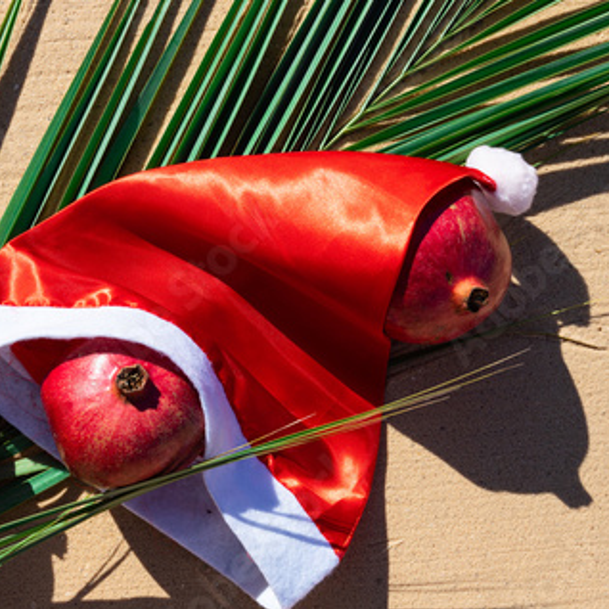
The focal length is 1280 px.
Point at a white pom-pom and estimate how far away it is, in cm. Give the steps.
Pixel: (506, 179)
Edges: (481, 148), (529, 207)
Span in pixels = sqrt((529 - 481)^2 + (207 - 148)^2) = 76 px
Real span ≈ 4.0 cm
Depth = focal length * real span / span in pixels = 1280 * 4.0 / 76 = 67.4 cm
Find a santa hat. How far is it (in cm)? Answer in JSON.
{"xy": [226, 330], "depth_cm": 69.3}
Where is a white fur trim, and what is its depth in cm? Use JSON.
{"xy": [184, 508], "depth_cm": 70.5}
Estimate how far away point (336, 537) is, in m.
0.697
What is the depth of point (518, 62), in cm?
70.0
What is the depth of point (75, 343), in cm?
67.1
